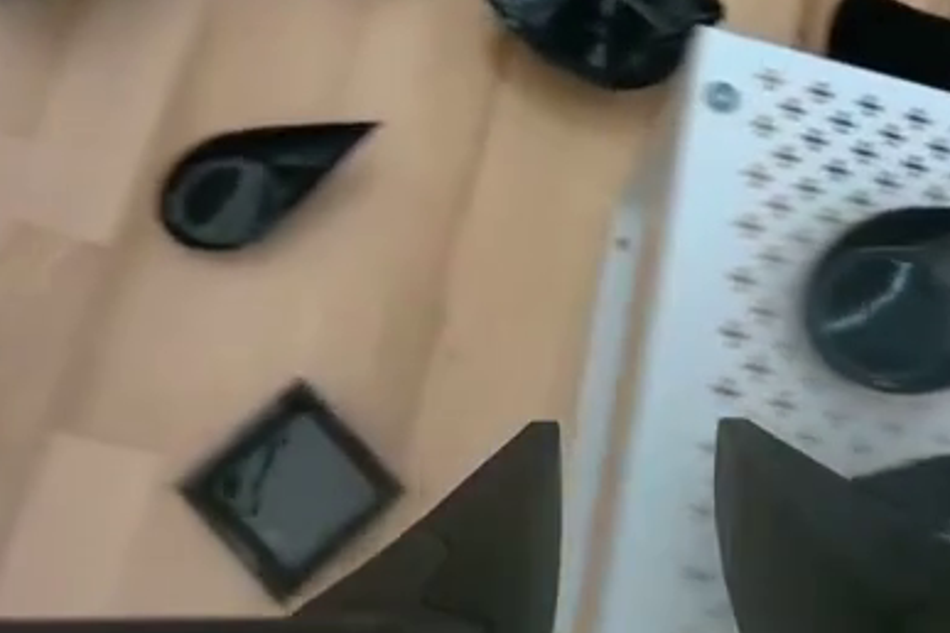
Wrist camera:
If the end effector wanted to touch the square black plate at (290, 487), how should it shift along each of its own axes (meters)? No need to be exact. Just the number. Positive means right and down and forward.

[-0.12, 0.12, 0.17]

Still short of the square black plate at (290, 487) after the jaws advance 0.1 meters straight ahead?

yes

